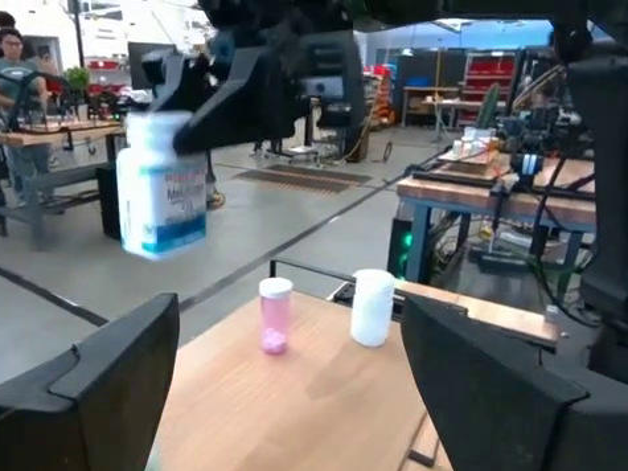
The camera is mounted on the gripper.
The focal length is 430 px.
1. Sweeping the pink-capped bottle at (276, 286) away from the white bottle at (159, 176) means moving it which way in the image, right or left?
right
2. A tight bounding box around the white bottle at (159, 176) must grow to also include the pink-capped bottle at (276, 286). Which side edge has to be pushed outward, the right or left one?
right
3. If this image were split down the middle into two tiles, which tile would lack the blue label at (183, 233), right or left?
right
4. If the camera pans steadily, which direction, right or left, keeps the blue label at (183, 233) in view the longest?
left
